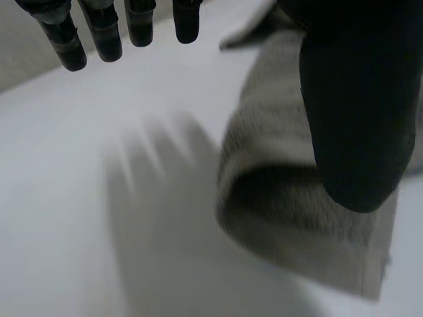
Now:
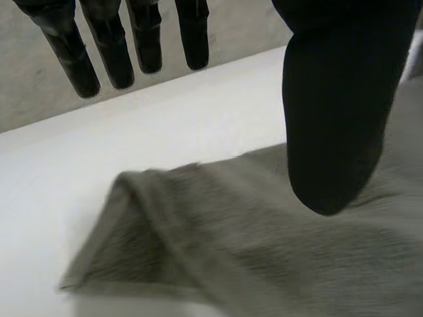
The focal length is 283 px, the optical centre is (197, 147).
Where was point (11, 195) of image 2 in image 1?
[81, 122]
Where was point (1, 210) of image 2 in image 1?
[75, 135]
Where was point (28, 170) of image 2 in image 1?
[91, 98]
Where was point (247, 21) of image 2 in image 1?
out of view
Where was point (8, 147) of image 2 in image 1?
[66, 80]
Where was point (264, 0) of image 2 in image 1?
out of view
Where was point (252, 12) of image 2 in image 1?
out of view
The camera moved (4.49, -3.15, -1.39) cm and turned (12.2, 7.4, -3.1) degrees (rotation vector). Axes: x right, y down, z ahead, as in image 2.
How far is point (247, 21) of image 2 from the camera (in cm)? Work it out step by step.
Match in image 1: out of view, so can't triangulate
Estimated depth ~ 77.4 cm
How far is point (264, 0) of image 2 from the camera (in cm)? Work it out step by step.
Match in image 1: out of view, so can't triangulate
Estimated depth ~ 77.6 cm
